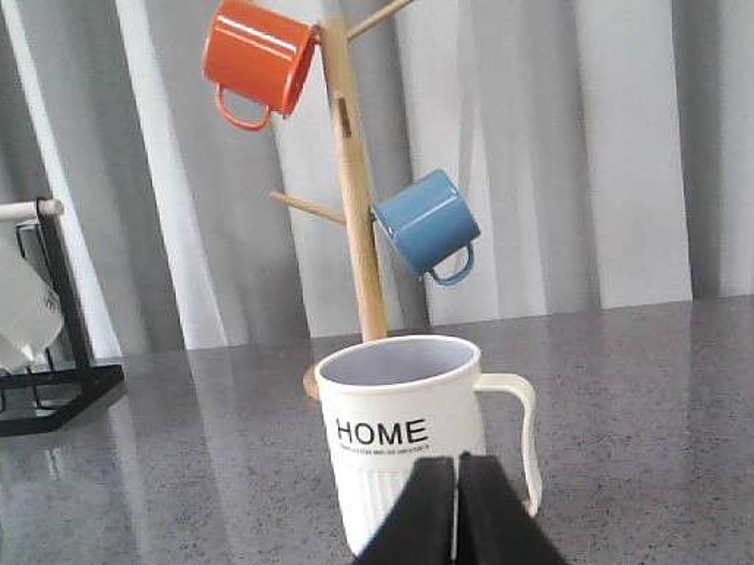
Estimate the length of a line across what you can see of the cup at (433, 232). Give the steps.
True size: about 6.8 cm
Edge pixels: (400, 254), (469, 209)
Size in pixels = sqrt((469 - 400)^2 + (254 - 209)^2) = 82 px
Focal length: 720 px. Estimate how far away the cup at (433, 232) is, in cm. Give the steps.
Distance from the camera = focal length * true size / size in pixels = 720 * 6.8 / 82 = 59.7 cm
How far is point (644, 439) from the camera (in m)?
0.46
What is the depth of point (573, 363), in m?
0.62
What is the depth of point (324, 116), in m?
0.72
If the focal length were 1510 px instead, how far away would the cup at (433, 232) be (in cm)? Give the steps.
Distance from the camera = focal length * true size / size in pixels = 1510 * 6.8 / 82 = 125.2 cm
